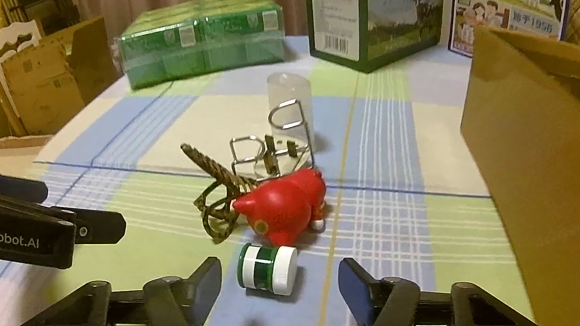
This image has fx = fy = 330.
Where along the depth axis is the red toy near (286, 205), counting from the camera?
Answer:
Approx. 22.7 centimeters.
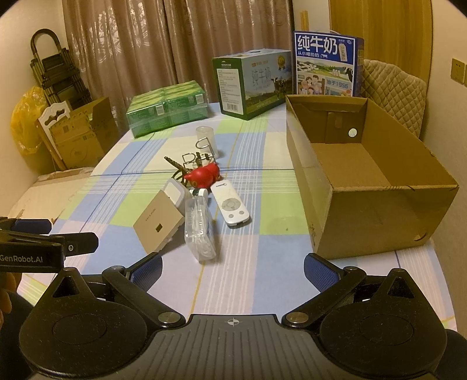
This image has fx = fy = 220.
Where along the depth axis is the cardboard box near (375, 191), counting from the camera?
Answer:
Approx. 19.7 centimeters.
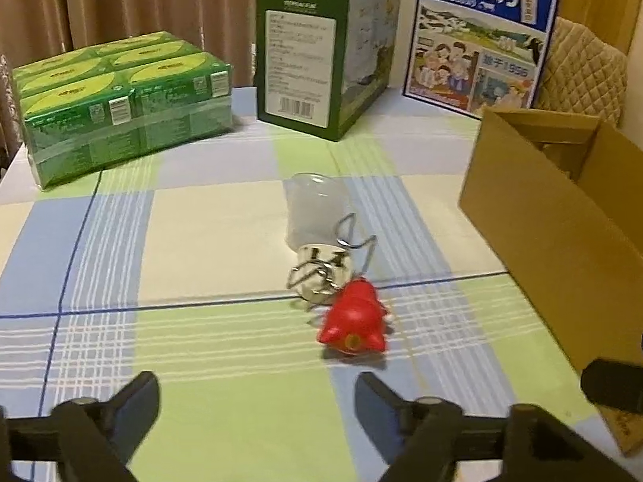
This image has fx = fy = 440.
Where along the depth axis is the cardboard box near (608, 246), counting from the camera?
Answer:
Approx. 26.4 centimeters.
